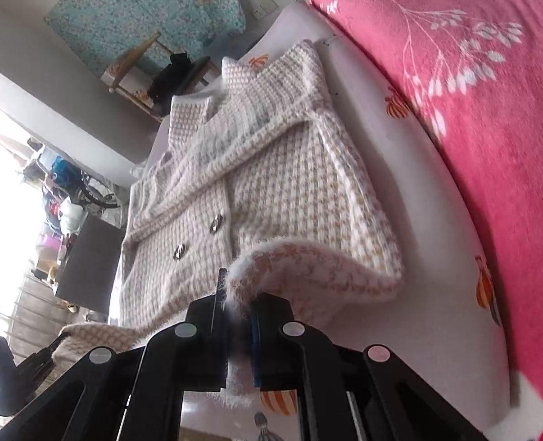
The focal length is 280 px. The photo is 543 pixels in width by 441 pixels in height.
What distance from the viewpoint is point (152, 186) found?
48.0 centimetres

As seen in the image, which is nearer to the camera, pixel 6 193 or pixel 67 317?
pixel 6 193

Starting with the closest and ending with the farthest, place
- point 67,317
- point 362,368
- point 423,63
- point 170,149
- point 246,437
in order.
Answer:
1. point 362,368
2. point 246,437
3. point 423,63
4. point 170,149
5. point 67,317

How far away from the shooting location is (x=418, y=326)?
0.506 feet

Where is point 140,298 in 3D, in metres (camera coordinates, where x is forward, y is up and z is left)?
(0.361, -0.116, 0.188)

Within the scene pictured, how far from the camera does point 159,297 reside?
1.033 feet

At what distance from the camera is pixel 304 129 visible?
0.297 metres

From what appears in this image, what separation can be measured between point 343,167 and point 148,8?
1.927 metres

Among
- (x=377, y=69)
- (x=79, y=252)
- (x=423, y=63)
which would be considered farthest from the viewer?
(x=79, y=252)

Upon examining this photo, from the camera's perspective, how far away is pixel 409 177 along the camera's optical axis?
0.202m

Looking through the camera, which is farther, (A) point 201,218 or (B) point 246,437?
(A) point 201,218

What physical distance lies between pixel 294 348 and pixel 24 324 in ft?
10.124

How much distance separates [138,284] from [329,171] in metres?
0.325

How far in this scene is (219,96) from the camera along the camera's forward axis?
499 millimetres

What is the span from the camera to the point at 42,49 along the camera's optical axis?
115.6 centimetres

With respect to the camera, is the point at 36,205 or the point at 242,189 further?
the point at 36,205

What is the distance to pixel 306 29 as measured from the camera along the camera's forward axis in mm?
425

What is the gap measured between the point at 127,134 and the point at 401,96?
185.0 cm

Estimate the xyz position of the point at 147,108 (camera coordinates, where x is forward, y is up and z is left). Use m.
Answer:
(1.366, 0.640, 0.694)

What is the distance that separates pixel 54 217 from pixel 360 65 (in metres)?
2.332

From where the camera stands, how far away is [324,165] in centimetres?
26.4

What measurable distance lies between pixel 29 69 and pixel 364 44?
1.964 meters

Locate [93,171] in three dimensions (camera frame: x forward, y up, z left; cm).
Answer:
(170.3, 35.3, 128.7)
